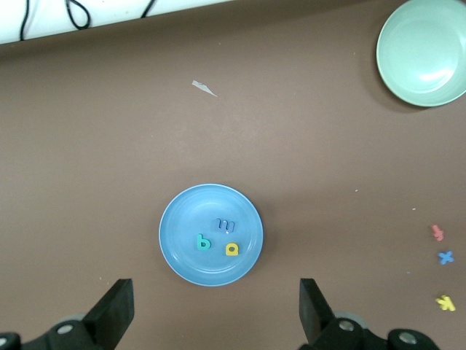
Input: How far ahead, along the approach direction, is the round mid-blue plate at (211, 231) from the gripper fingers?
Output: 38.3 cm
Input: How far left/right must the TCP travel to sit in line with the round mid-blue plate at (211, 231)?
Output: 3.7 cm to the left
